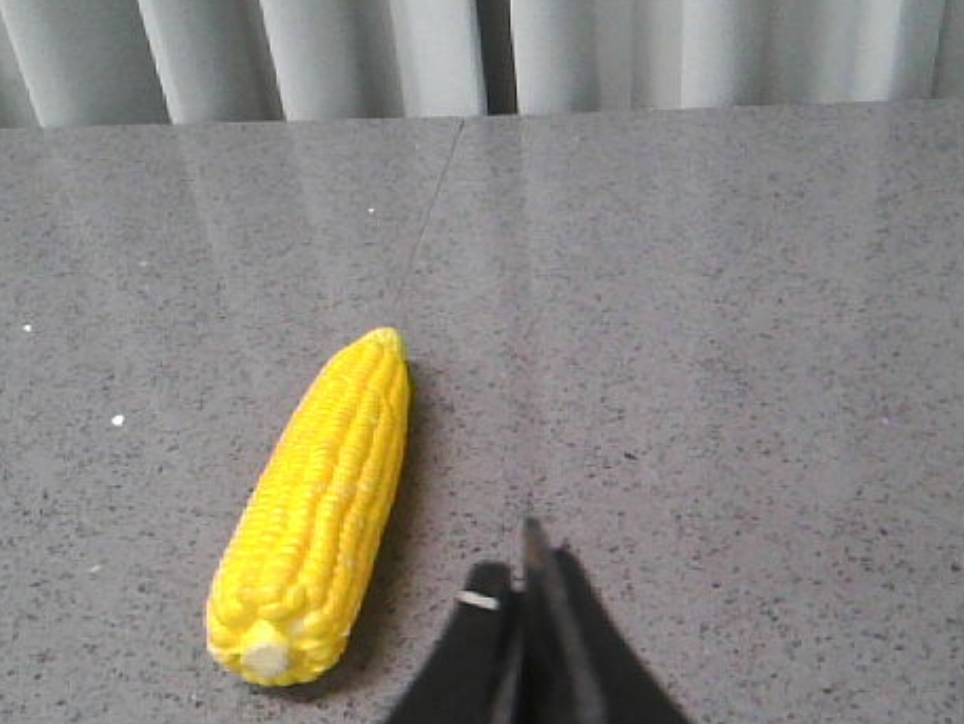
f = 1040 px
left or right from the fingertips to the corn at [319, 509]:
left
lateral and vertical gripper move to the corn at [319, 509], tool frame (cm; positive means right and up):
[-6.8, -9.9]
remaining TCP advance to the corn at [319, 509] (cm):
20.6
